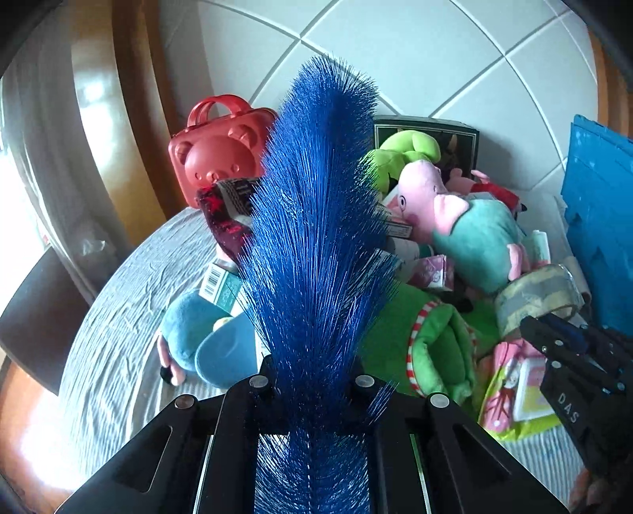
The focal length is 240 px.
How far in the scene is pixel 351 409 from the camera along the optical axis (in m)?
0.071

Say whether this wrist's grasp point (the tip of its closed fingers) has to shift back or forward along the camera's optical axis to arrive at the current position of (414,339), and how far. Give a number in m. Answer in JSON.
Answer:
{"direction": "forward", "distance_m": 0.042}

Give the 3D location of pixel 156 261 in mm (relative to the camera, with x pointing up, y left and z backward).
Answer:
(20, 354, -477)

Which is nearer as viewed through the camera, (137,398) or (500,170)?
(137,398)

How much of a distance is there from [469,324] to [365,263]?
19.7 centimetres

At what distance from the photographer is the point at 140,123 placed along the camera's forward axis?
1.755 ft

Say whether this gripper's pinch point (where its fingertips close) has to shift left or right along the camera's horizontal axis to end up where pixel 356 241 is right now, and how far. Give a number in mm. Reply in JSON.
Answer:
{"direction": "right", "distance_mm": 18}

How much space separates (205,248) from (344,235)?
17.99 inches

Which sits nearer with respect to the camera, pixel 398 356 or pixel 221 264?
pixel 398 356

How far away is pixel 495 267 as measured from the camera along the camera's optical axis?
20.1 centimetres

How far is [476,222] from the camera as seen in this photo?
20.8cm

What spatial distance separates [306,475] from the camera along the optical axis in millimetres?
62

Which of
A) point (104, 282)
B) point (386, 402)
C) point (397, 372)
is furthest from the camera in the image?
point (104, 282)

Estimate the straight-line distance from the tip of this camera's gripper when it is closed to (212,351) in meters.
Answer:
0.080

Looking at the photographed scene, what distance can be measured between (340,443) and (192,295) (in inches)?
9.22

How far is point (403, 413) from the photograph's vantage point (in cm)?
6.2

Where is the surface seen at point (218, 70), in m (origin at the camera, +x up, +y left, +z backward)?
(0.606, 0.284, -0.510)

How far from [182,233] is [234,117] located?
310 mm

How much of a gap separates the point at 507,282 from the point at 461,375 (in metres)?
0.113

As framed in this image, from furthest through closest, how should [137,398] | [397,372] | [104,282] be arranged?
[104,282]
[137,398]
[397,372]

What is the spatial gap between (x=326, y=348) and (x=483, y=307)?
239mm

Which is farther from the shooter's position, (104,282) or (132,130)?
(104,282)

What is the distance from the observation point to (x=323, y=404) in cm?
7.2

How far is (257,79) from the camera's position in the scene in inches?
20.92

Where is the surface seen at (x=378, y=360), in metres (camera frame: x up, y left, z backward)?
(-0.068, -0.050, -0.169)

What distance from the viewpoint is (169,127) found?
56.8 cm

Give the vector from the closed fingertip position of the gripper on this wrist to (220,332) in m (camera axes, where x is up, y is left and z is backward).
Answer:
(-0.012, 0.069, -0.042)
